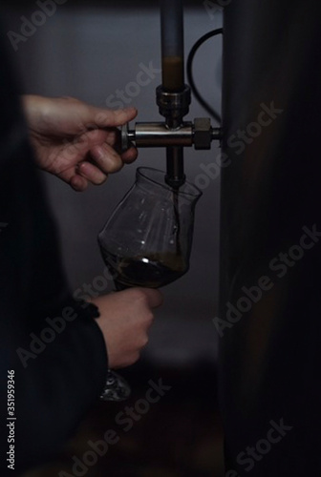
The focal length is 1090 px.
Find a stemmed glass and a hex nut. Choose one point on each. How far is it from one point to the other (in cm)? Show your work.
Stemmed glass: at (148, 241), depth ≈ 91.9 cm
Hex nut: at (203, 133), depth ≈ 90.5 cm
Offset in the image plane ≈ 10.1 cm
Depth offset = 91.9 − 90.5 = 1.4 cm
Distance = √(offset in the image plane² + depth offset²) = √(10.1² + 1.4²) = 10.2 cm
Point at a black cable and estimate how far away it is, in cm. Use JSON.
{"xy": [191, 72], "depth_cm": 116.6}
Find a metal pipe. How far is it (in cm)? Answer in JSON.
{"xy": [161, 134], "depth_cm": 90.9}
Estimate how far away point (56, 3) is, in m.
1.117
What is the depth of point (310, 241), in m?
0.737
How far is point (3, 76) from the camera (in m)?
0.659
